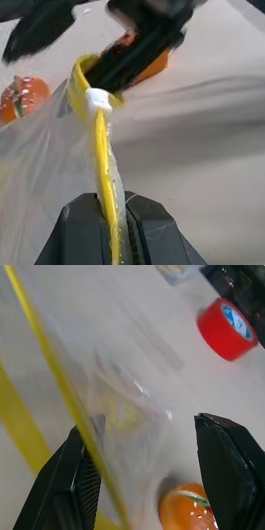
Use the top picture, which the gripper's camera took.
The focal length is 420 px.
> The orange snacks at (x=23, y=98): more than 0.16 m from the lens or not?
yes
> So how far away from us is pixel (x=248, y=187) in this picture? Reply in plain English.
Estimated at 0.242 m.
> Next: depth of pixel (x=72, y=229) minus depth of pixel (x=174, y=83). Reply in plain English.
Depth difference is -0.300 m.
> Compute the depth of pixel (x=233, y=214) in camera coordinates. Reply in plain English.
Close to 0.225 m.
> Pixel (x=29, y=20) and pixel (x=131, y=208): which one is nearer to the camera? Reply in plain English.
Looks like pixel (x=131, y=208).
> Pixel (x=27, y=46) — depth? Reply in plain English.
About 0.238 m.
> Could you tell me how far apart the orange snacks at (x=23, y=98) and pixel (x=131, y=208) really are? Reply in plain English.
Around 0.252 m, point to point.
